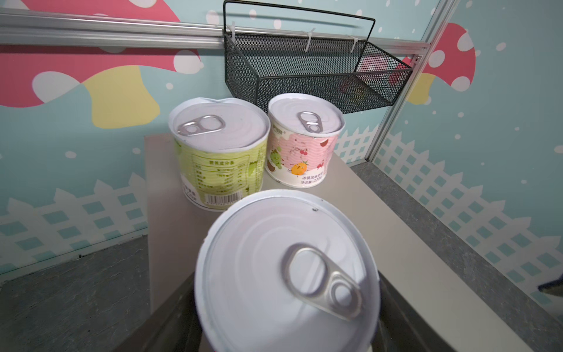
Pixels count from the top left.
I need to move sideways to line up with the green-label can near column 220, row 130, and the move is 4.7 centimeters to the left.
The alignment correction needed for the pink-and-white labelled round can near column 308, row 121 in the gripper frame is 2.3 centimeters to the right and 4.4 centimeters up.
Counting only the direction the gripper points, the green-label can near column 220, row 130 is ahead of the jaw tips by 8.2 centimeters.
The estimated depth of the pink-and-white labelled round can near column 308, row 121 from the camera is 17.8 centimeters.
